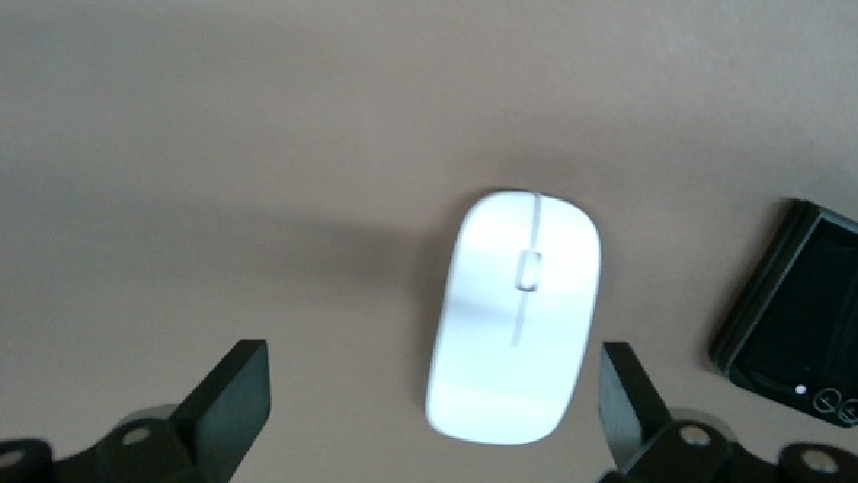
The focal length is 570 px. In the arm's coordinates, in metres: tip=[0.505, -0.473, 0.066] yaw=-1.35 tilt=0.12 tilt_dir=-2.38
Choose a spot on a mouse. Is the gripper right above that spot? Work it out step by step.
Mouse: at (525, 266)
Spot straight below the gripper: (434, 284)
Offset right in the image ≈ 0.033 m
Offset up in the image ≈ 0.016 m
Image right, in the arm's axes = (cos(yaw), sin(yaw)) = (cos(-1.35), sin(-1.35)) = (0.219, -0.976)
Image up, in the arm's axes = (-sin(yaw), cos(yaw)) = (0.976, 0.219)
Move = offset right · image right + offset up · image up = 0.033 · (0.219, -0.976) + 0.016 · (0.976, 0.219) = (0.023, -0.029) m
New position = tip + move = (0.505, -0.473) + (0.023, -0.029) = (0.528, -0.502) m
Length of the move = √(0.023² + (-0.029)²) = 0.037 m
Lined up (within 0.02 m)? 0.037 ≥ 0.02, so no
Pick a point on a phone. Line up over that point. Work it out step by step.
Phone: at (829, 317)
Spot straight below the gripper: (434, 284)
Offset right in the image ≈ 0.161 m
Offset up in the image ≈ -0.016 m
Image right, in the arm's axes = (cos(yaw), sin(yaw)) = (cos(-1.35), sin(-1.35)) = (0.219, -0.976)
Image up, in the arm's axes = (-sin(yaw), cos(yaw)) = (0.976, 0.219)
Move = offset right · image right + offset up · image up = 0.161 · (0.219, -0.976) + (-0.016) · (0.976, 0.219) = (0.020, -0.161) m
New position = tip + move = (0.505, -0.473) + (0.020, -0.161) = (0.525, -0.634) m
Length of the move = √(0.020² + (-0.161)²) = 0.162 m
Lined up before the move (within 0.02 m)? 0.162 ≥ 0.02, so no
